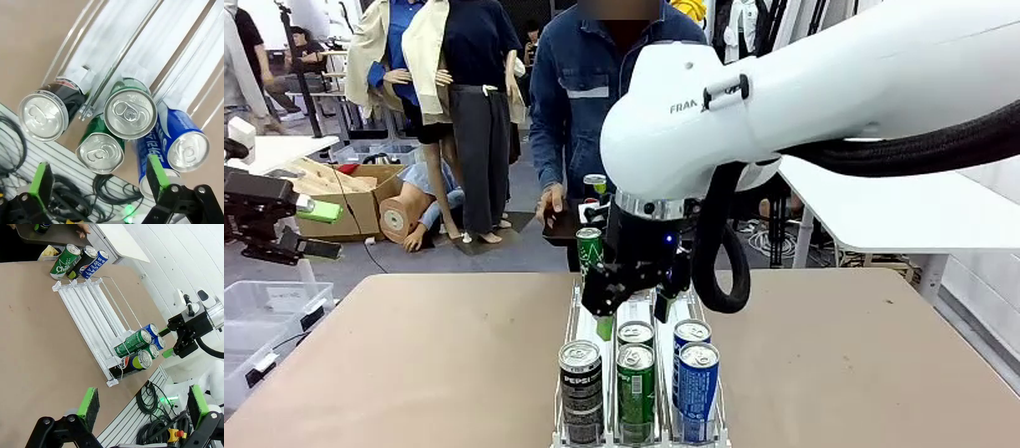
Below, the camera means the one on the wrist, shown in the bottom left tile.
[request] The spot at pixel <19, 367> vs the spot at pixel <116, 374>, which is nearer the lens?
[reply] spot at pixel <19, 367>
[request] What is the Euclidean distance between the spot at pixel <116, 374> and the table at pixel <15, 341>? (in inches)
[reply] 12.2
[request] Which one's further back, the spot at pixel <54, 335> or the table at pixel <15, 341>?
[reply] spot at pixel <54, 335>
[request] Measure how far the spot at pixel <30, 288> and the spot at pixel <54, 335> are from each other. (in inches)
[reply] 6.5
